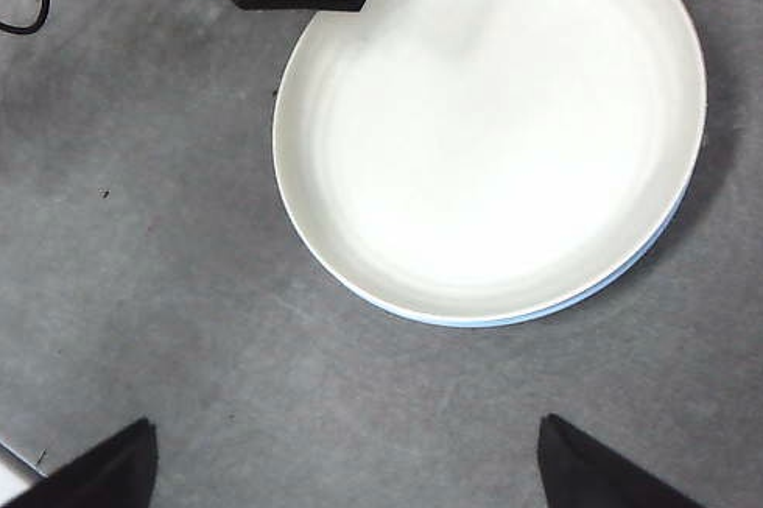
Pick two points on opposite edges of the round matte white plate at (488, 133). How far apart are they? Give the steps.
Physical size ≈ 21.1 cm
Edge pixels: (274, 119), (703, 119)
Size in the image = 703 - 274 = 429 px
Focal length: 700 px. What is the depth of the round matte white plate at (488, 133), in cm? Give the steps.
Depth = focal length × physical size / size in the image = 700 × 21.1 / 429 = 34.4 cm
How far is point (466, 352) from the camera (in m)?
0.340
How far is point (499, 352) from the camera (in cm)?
33.5
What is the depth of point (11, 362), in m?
0.413
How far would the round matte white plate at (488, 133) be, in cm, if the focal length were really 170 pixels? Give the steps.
Depth = focal length × physical size / size in the image = 170 × 21.1 / 429 = 8.4 cm
